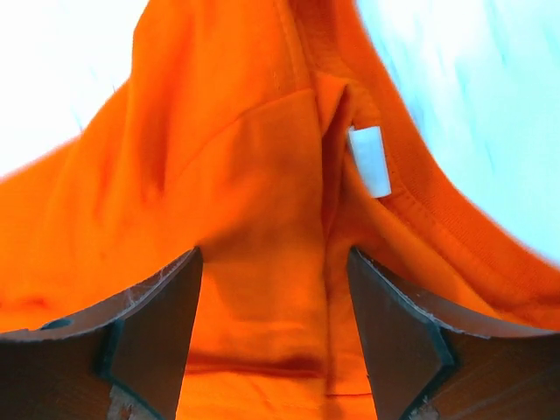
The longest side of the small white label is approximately 3 centimeters.
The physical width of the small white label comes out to 1 centimeter.
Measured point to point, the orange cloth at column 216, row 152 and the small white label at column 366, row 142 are 6 centimeters apart.
